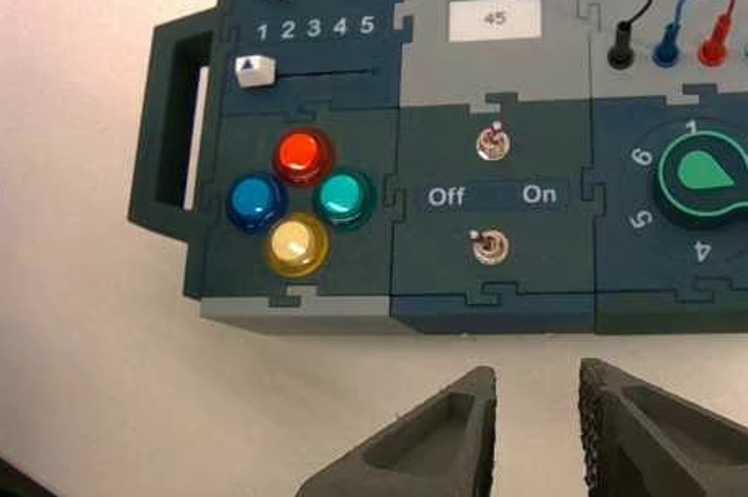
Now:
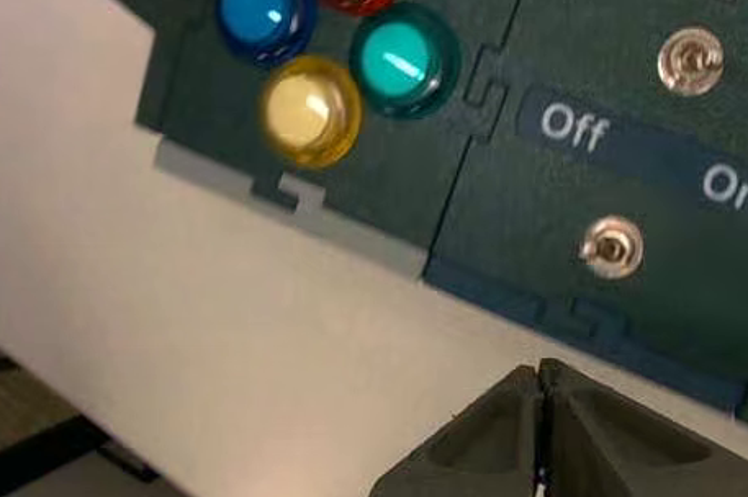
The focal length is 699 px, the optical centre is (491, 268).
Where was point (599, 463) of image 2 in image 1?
on the gripper
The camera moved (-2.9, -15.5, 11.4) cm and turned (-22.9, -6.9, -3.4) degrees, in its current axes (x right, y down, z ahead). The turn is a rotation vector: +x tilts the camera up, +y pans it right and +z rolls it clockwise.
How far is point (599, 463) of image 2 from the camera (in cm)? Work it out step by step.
In image 1: it moves with the camera, so can't triangulate
Depth ≈ 9.0 cm
